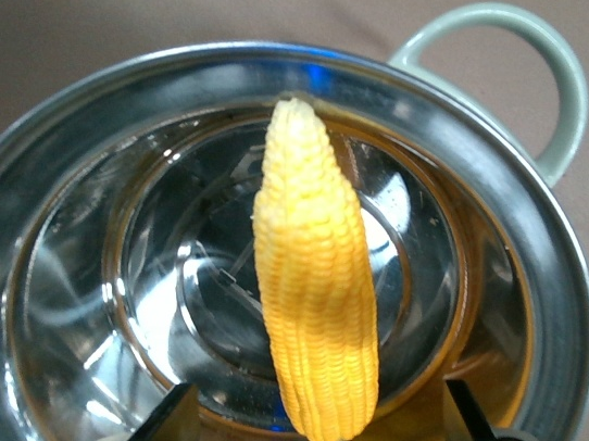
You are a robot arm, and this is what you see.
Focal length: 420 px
How far does the corn sit from the gripper fingertips, in centimetres?
=> about 5.7 centimetres
Whether the pot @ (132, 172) is to the gripper's right. (Y/N)
=> N
Is it an upward or downward move in the gripper's image to point at the pot?
=> up
Along the approach direction, how far is the pot past the fingertips, in centimetres?
=> about 4.1 centimetres
